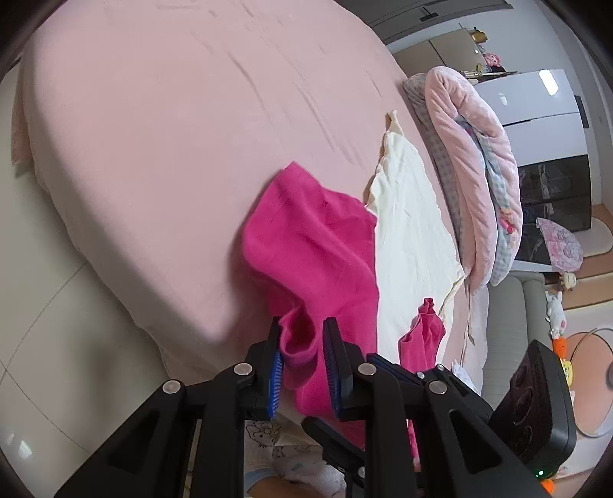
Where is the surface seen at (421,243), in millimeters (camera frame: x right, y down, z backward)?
(228, -37, -414)

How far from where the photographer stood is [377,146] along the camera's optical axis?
1.117ft

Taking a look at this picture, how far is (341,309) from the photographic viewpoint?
19.3cm

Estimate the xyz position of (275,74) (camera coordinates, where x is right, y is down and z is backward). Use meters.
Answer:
(-0.030, -0.204, -0.195)

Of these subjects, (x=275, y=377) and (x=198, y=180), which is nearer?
(x=275, y=377)

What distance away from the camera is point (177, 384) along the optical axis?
0.067m

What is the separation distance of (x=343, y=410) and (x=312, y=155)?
21.5cm

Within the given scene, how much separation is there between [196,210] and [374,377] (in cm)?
12.8

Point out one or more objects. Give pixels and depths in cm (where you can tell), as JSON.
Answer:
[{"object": "pink bed", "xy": [172, 115], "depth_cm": 11.9}, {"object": "rolled pink quilt", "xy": [483, 161], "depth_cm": 61.6}, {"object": "grey sofa", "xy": [510, 326]}]

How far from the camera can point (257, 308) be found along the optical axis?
0.153 metres

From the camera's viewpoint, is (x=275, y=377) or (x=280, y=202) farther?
(x=280, y=202)

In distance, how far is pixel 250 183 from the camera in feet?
0.529

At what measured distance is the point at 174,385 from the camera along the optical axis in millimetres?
66

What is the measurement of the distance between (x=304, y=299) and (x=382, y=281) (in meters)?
0.161

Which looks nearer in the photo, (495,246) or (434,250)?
(434,250)

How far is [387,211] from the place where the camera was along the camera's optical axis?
1.016 ft

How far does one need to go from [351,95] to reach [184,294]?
0.385 meters

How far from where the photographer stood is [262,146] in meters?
0.173
